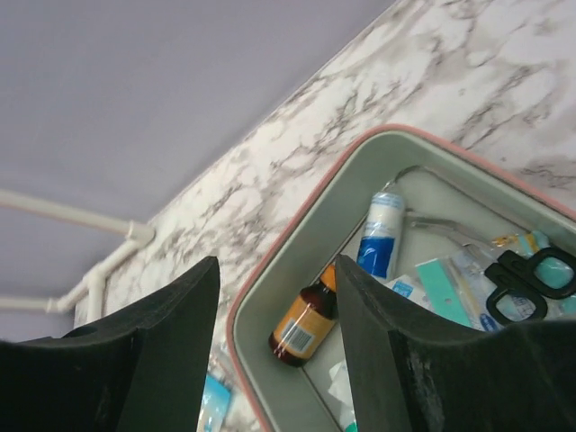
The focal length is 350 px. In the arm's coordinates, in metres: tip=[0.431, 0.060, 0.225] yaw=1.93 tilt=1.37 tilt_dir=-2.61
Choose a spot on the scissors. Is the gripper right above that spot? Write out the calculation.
Scissors: at (510, 272)
Going straight down, the gripper lands at: (447, 319)
Offset right in the image ≈ 0.059 m
Offset up in the image ≈ 0.021 m
Image right, in the arm's axes = (cos(yaw), sin(yaw)) = (cos(1.93), sin(1.93)) = (-0.352, 0.936)
Image up, in the arm's axes = (-sin(yaw), cos(yaw)) = (-0.936, -0.352)
Move = offset right · image right + offset up · image up = 0.059 · (-0.352, 0.936) + 0.021 · (-0.936, -0.352) = (-0.040, 0.048) m
Goal = tip + move = (0.431, 0.060) + (-0.040, 0.048) = (0.391, 0.108) m
Distance to move = √((-0.040)² + 0.048²) = 0.062 m
Lined up (within 0.02 m)? 0.062 ≥ 0.02, so no
